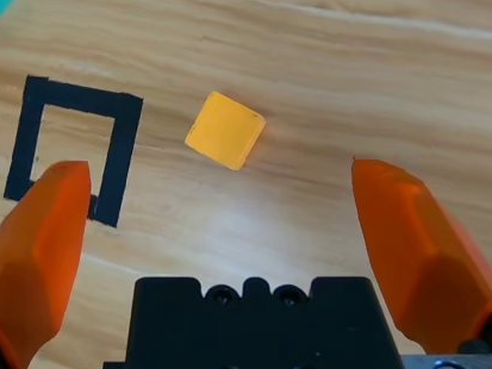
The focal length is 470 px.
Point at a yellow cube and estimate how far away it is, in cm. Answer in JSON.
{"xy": [224, 131], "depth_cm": 30.3}
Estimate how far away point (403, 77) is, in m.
0.317
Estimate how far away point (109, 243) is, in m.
0.361
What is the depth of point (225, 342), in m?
0.072
